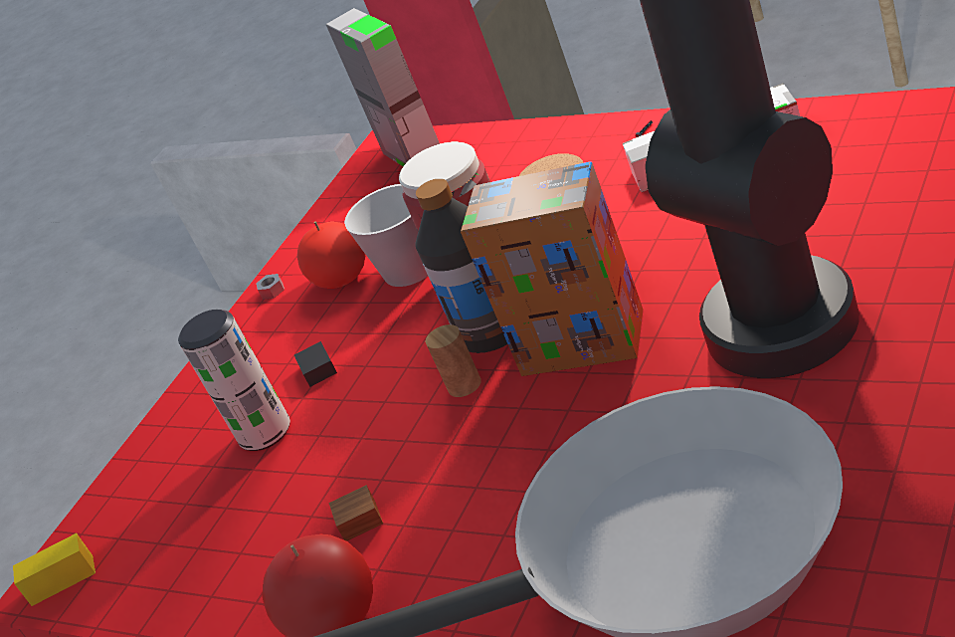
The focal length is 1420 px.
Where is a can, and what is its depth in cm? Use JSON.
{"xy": [234, 379], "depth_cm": 126.3}
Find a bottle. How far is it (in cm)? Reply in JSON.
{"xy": [455, 269], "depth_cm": 125.9}
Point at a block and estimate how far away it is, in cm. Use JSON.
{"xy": [54, 569], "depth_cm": 123.9}
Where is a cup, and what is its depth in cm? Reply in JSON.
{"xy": [388, 243], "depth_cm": 140.9}
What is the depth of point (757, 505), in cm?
104.5
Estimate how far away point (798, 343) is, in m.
1.127
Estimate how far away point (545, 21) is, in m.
3.072
